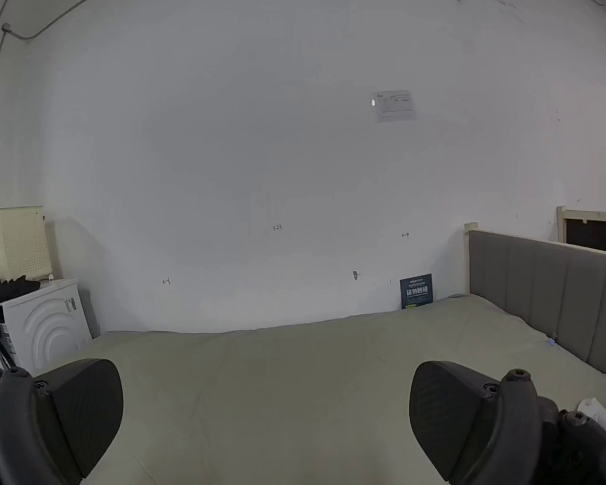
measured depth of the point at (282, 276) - 4 feet
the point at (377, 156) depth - 4 feet
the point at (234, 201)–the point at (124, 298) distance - 3 feet
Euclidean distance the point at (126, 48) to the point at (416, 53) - 6 feet
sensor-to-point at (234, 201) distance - 4 feet
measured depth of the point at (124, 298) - 4 feet
